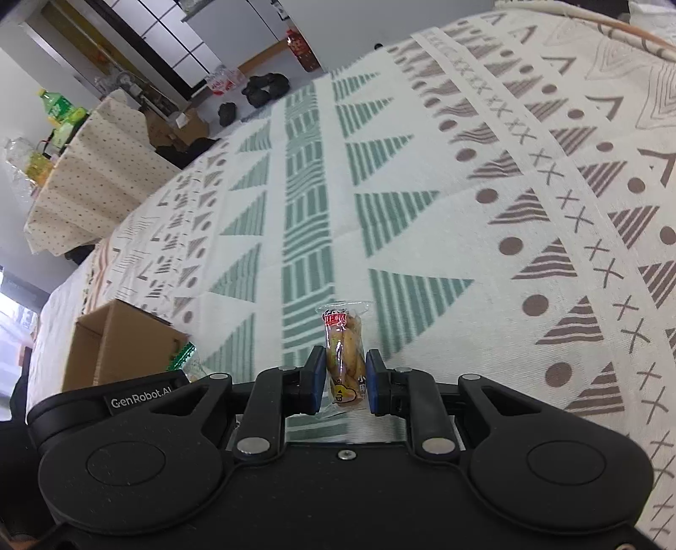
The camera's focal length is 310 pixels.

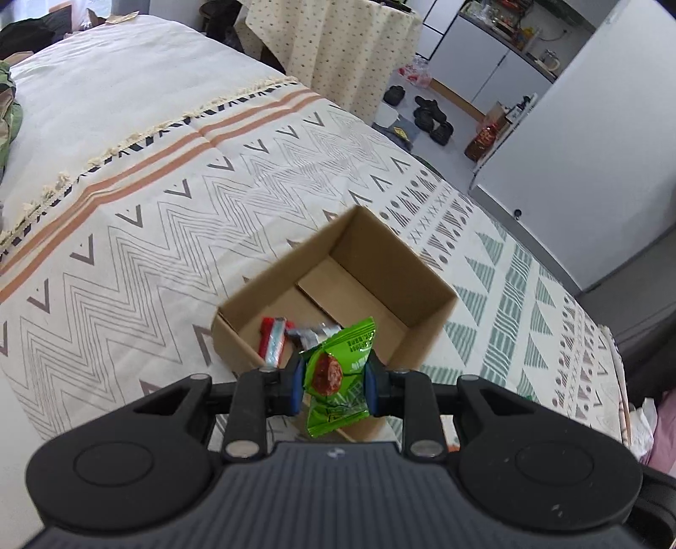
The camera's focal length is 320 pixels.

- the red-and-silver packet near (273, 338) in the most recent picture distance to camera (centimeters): 29.9
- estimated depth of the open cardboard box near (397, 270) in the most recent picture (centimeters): 35.0
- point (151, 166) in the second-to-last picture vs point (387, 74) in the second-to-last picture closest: point (387, 74) in the second-to-last picture
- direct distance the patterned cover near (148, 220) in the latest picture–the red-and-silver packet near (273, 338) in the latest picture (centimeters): 22.4
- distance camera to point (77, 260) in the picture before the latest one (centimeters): 105.0
